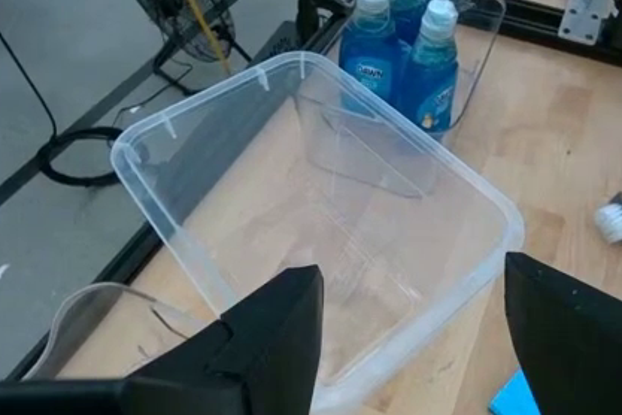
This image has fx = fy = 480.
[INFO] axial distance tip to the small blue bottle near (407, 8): 0.436 meters
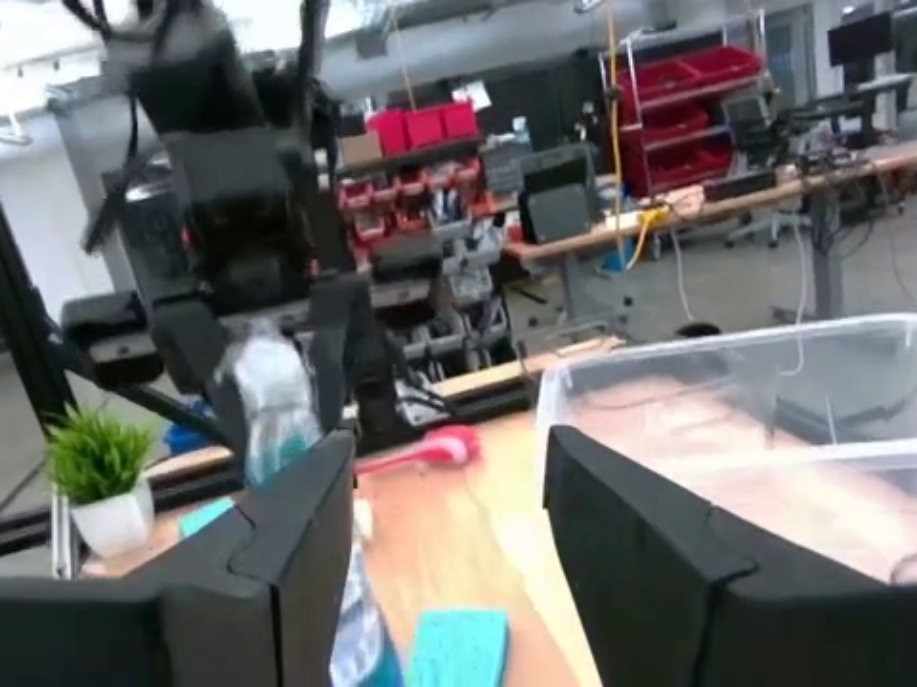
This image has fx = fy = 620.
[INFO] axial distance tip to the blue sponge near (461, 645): 0.219 meters
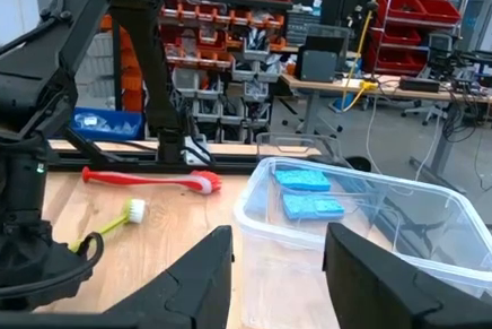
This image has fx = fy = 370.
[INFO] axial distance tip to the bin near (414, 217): 0.332 meters
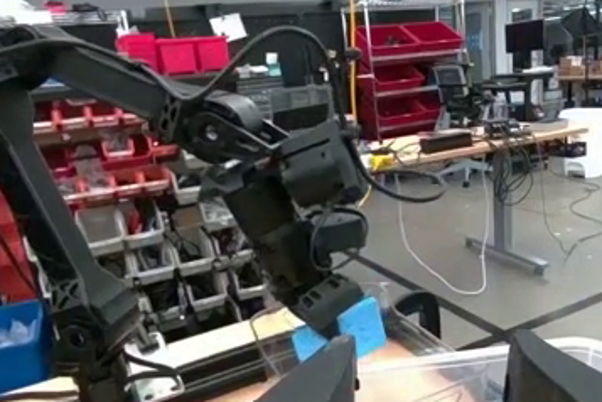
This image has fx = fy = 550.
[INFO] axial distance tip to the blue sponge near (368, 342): 0.393 meters
